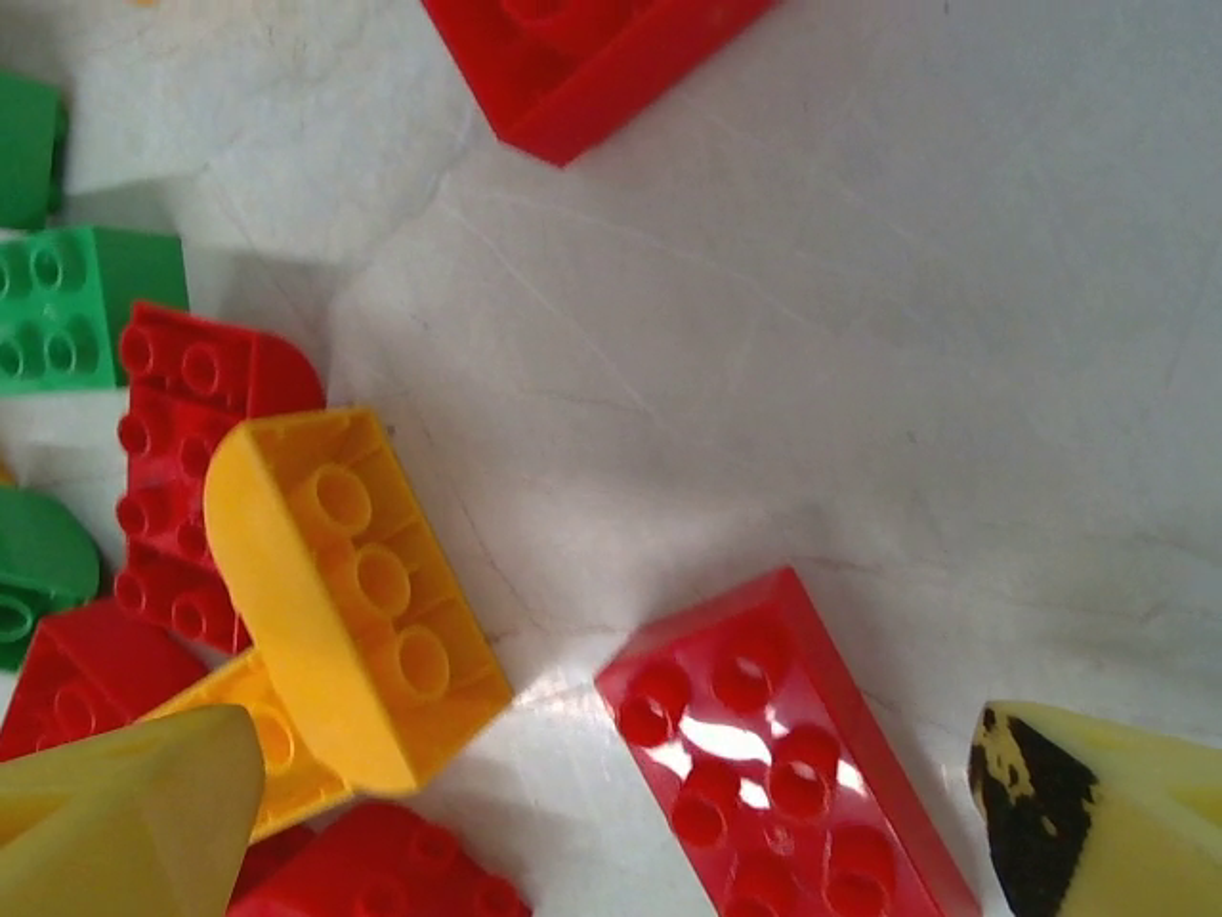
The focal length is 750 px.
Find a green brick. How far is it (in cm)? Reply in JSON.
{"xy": [73, 281], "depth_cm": 14.3}
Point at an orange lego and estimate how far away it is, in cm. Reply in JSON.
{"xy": [340, 583], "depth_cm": 12.0}
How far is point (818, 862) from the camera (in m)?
0.106
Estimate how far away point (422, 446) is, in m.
0.143
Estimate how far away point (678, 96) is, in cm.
11.5
